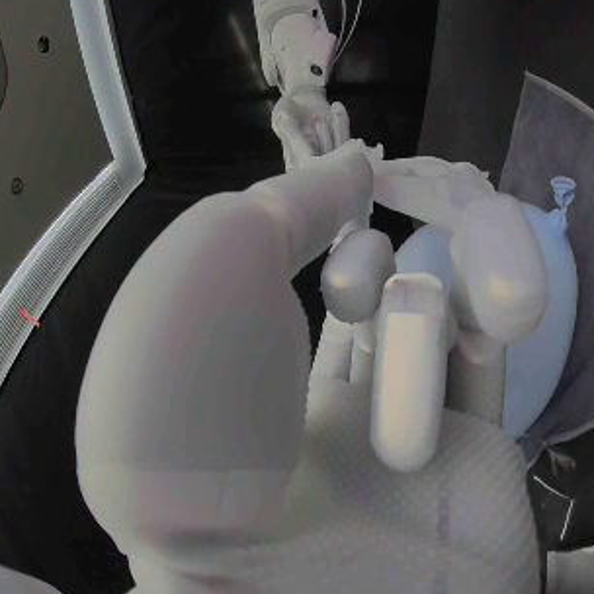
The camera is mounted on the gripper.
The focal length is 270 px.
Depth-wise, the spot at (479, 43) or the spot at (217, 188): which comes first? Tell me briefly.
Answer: Looks like the spot at (479, 43).
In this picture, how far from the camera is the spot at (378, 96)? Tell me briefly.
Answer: The camera is 918 millimeters from the spot at (378, 96).
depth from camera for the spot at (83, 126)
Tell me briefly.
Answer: About 889 millimeters from the camera.
